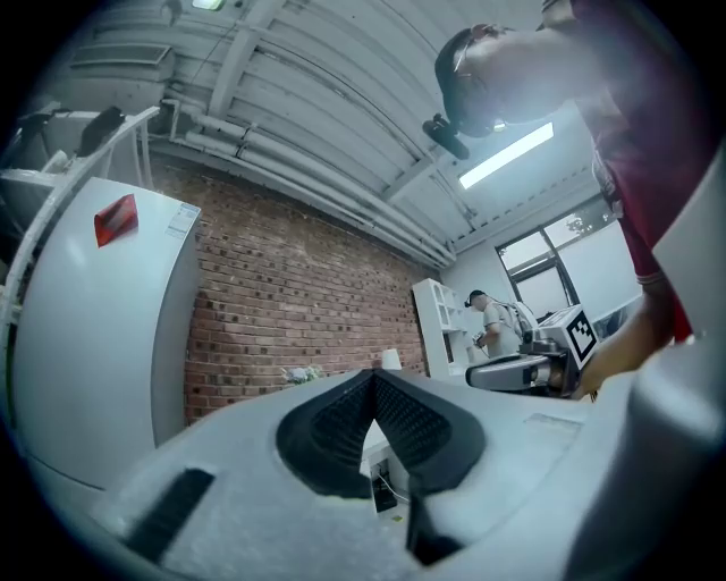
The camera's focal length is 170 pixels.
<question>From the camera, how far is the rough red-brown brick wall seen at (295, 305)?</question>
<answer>The depth of the rough red-brown brick wall seen at (295, 305) is 1.15 meters.</answer>
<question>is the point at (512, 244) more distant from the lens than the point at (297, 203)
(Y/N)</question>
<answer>Y</answer>
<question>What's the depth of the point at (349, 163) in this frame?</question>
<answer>The range from the camera to the point at (349, 163) is 1.55 meters.</answer>
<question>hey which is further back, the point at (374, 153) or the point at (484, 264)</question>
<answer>Between the point at (374, 153) and the point at (484, 264), the more distant from the lens is the point at (484, 264).</answer>
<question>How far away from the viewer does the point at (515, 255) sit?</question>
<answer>The range from the camera to the point at (515, 255) is 2.45 meters.</answer>
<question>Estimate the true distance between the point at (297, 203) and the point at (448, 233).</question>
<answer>The point at (297, 203) and the point at (448, 233) sit about 2.47 meters from each other.</answer>
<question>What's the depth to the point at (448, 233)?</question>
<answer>The scene depth at the point at (448, 233) is 2.77 meters.</answer>
